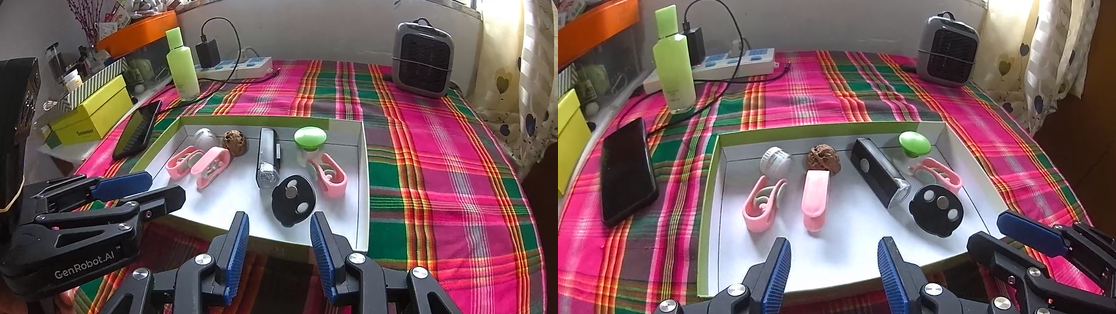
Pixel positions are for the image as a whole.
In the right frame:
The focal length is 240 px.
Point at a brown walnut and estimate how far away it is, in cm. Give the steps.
Pixel: (823, 159)
Endpoints: (807, 155), (840, 162)
Size in pixels = sqrt((840 - 807)^2 + (162 - 155)^2) = 34 px
Physical size: about 3.0 cm
Distance from the camera = focal length * physical size / size in pixels = 240 * 3.0 / 34 = 21.2 cm
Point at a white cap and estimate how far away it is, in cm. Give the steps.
Pixel: (776, 159)
Endpoints: (766, 177), (784, 151)
Size in pixels = sqrt((784 - 766)^2 + (177 - 151)^2) = 32 px
Physical size: about 2.7 cm
Distance from the camera = focal length * physical size / size in pixels = 240 * 2.7 / 32 = 20.2 cm
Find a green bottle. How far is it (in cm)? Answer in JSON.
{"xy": [672, 61], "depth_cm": 22.7}
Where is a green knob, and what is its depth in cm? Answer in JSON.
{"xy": [914, 143], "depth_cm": 21.8}
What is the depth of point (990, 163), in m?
0.262
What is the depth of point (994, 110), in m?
0.378
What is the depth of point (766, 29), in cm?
46.5
